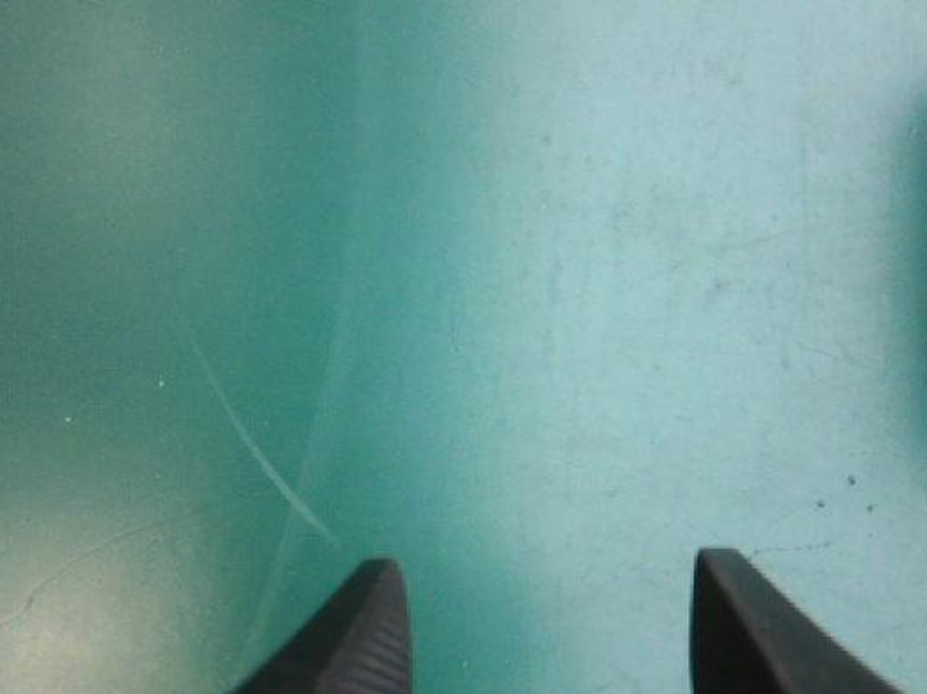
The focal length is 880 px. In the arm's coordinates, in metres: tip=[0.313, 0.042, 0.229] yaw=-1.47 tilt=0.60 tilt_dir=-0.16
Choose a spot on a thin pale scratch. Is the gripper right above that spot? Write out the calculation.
Thin pale scratch: pixel (262, 458)
Going straight down, the gripper lands at: (463, 597)
Gap right in the image: about -0.061 m
Gap up in the image: about 0.044 m
Image right, in the arm's axes = (cos(yaw), sin(yaw)) = (cos(-1.47), sin(-1.47)) = (0.101, -0.995)
Image up, in the arm's axes = (-sin(yaw), cos(yaw)) = (0.995, 0.101)
Move = gap right * image right + gap up * image up = -0.061 * (0.101, -0.995) + 0.044 * (0.995, 0.101) = (0.038, 0.065) m
Target = tip + move = (0.313, 0.042) + (0.038, 0.065) = (0.351, 0.107) m
Length of the move = sqrt(0.038^2 + 0.065^2) = 0.075 m
Lined up (within 0.02 m)? 0.075 >= 0.02, so no
